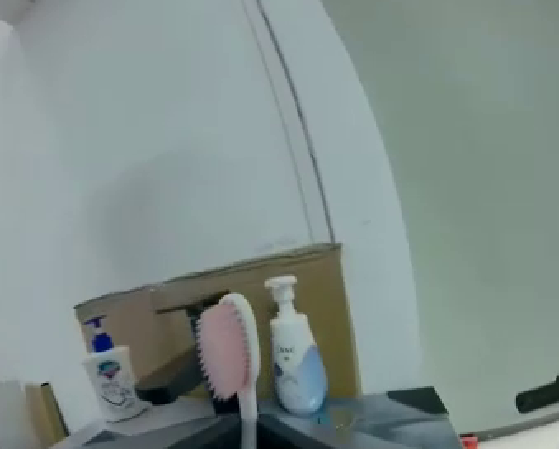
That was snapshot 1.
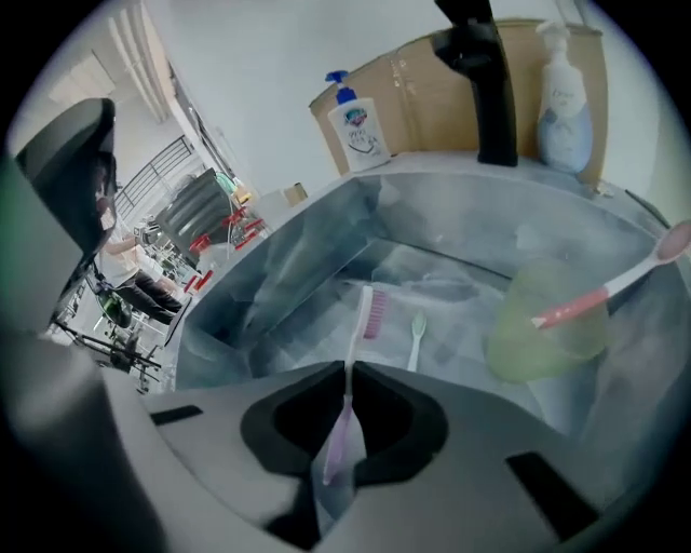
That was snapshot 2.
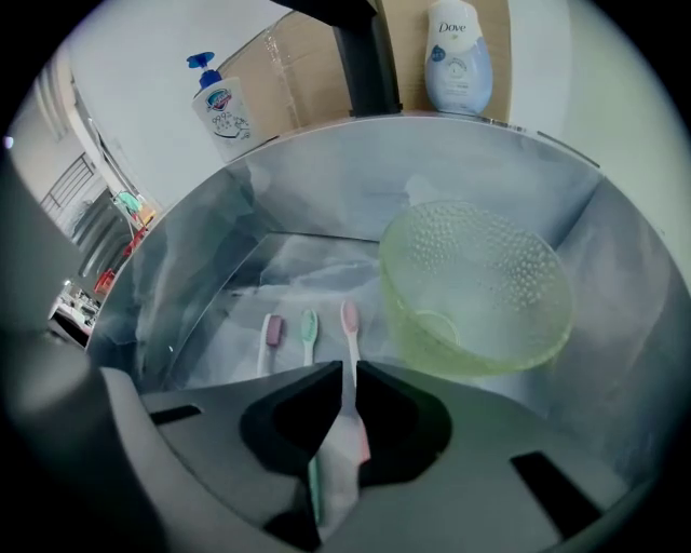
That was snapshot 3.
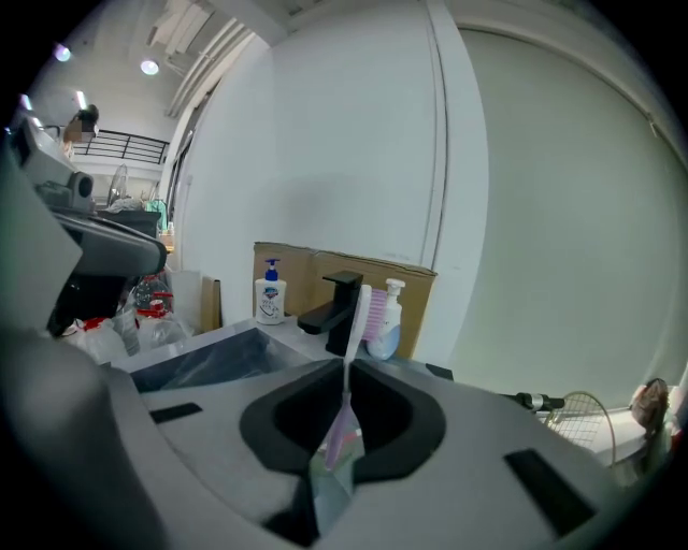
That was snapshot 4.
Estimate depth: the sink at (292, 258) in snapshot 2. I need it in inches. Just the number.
9.4
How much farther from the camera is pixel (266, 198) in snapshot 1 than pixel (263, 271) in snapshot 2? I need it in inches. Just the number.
6.8
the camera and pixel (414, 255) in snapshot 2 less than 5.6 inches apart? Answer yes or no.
No
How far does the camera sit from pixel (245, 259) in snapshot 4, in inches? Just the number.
24.9
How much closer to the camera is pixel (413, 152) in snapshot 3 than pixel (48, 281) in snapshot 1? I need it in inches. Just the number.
16.8
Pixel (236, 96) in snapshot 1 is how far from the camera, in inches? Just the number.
16.7
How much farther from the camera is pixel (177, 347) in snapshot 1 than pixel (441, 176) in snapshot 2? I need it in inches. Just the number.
8.4
